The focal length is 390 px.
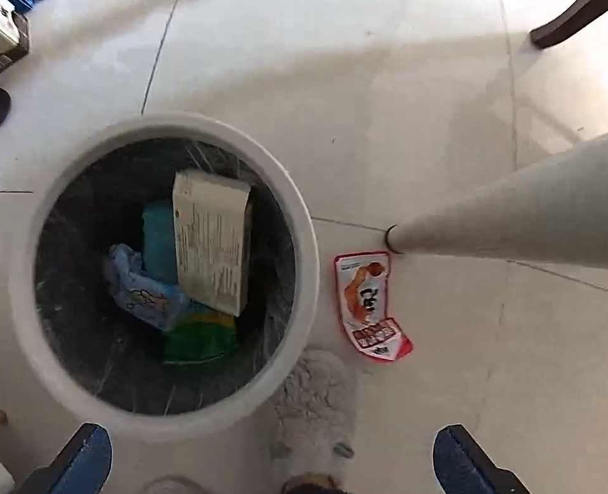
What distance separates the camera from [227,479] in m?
0.507

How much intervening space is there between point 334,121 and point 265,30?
0.202 meters

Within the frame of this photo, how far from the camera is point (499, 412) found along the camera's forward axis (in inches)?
20.58

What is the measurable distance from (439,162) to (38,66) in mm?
729

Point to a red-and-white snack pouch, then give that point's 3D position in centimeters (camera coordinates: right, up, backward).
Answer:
(369, 304), at (9.3, -7.9, -53.7)

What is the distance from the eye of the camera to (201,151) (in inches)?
12.03

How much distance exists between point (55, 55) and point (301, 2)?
45.3 centimetres

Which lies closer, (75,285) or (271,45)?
(75,285)

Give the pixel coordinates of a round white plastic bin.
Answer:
[312,268]

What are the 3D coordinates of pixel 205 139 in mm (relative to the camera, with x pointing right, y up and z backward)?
(-73, 84, -283)

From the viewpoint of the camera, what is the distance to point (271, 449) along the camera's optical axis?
0.491 meters

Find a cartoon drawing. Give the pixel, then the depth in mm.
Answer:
[142,295], 377 mm

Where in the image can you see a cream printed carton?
(211, 241)

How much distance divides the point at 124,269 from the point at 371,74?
46.4 centimetres

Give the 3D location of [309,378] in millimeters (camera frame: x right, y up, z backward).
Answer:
(9, -183, -522)

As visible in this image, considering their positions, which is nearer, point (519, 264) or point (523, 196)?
point (523, 196)

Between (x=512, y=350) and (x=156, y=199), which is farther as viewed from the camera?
(x=512, y=350)

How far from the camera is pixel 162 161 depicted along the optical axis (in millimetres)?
333

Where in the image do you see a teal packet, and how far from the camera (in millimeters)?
[158, 241], 394 millimeters

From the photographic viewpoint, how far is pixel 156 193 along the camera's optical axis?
0.385 metres

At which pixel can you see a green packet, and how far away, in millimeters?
[199, 339], 407 millimeters

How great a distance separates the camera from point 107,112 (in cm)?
55.0

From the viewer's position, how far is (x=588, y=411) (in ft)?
1.718
